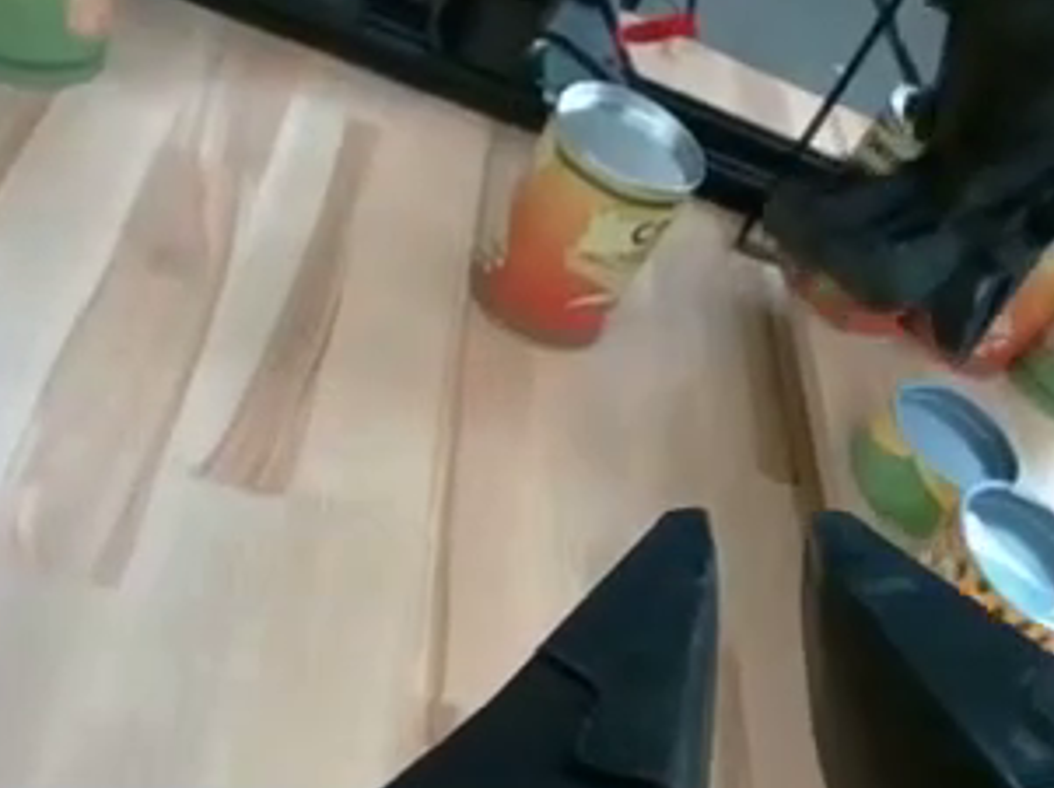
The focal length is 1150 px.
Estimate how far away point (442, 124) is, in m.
0.593
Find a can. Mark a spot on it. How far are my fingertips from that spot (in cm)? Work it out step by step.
Where the fingertips would meet: at (780, 573), depth ≈ 10.9 cm
Can: at (614, 176), depth ≈ 45.0 cm
Forward = object depth - fingertip depth = 45.0 - 10.9 = 34.1 cm
Right of the fingertips ≈ -3.2 cm
Down from the fingertips ≈ -9.8 cm
Total distance = √(forward² + right² + down²) = √(34.1² + (-3.2)² + (-9.8)²) = 35.6 cm
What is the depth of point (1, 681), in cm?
31.4
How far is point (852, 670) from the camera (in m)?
0.085
